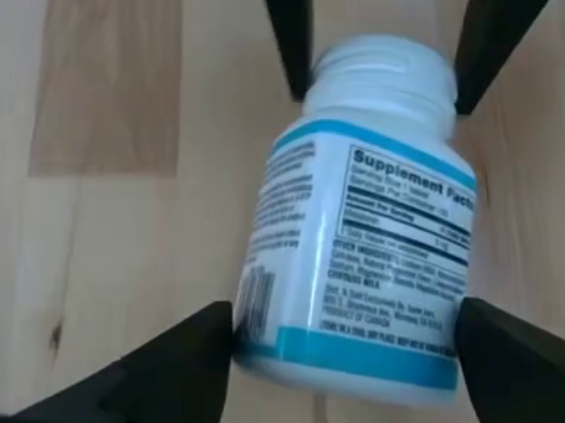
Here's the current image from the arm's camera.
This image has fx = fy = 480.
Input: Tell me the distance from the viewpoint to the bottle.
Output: It's 9.4 centimeters away.
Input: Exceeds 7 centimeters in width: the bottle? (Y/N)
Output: N.
